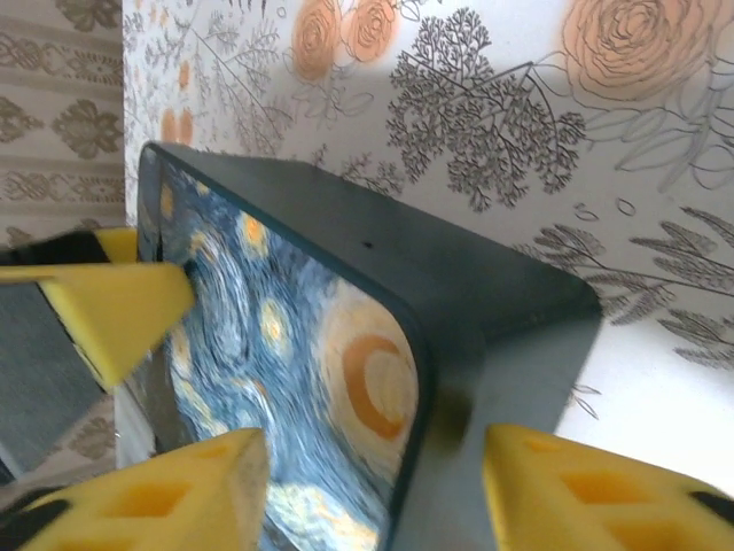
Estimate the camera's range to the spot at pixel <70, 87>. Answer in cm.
approx. 50.9 cm
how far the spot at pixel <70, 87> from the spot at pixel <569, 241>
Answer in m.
approx. 0.590 m
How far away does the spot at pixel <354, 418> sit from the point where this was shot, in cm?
approx. 9.0 cm
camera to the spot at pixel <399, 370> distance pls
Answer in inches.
approx. 3.1 in
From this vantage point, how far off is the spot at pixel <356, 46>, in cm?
approx. 19.2 cm
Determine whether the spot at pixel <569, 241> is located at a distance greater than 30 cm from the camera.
no
